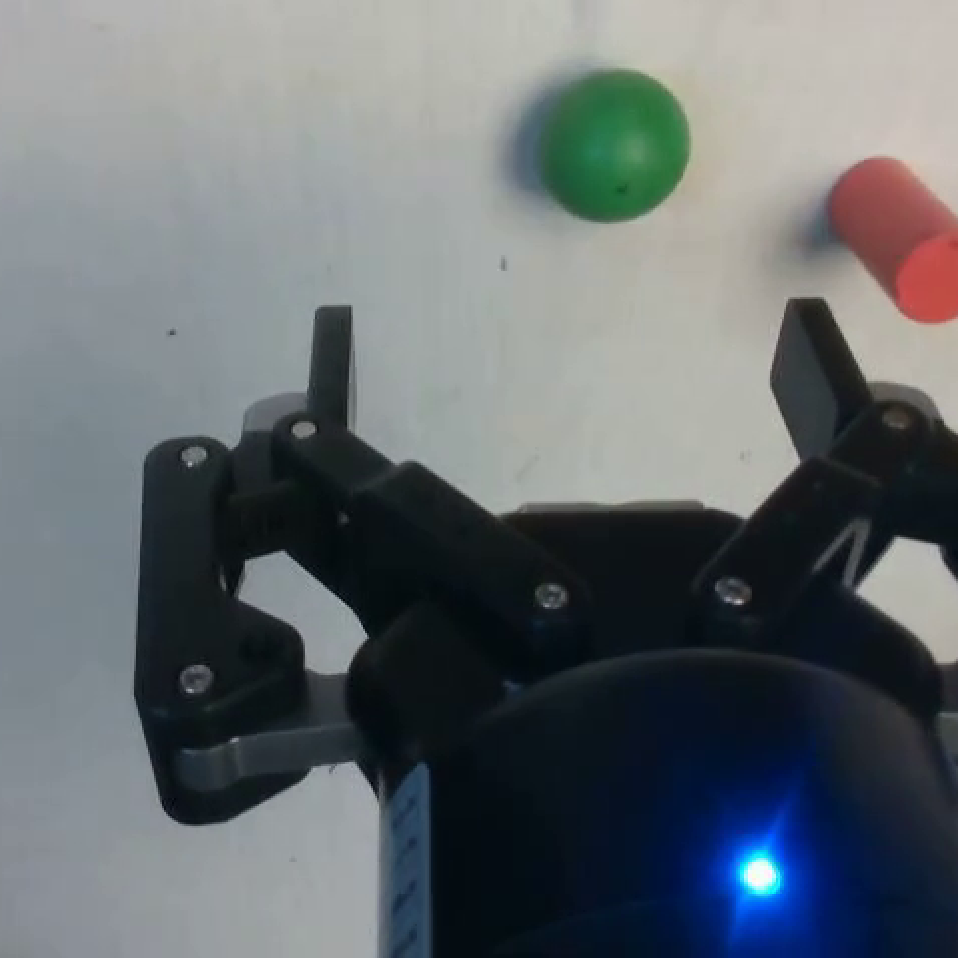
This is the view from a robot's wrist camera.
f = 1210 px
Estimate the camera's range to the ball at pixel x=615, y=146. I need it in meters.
0.344
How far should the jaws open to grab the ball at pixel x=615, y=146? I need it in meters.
0.043
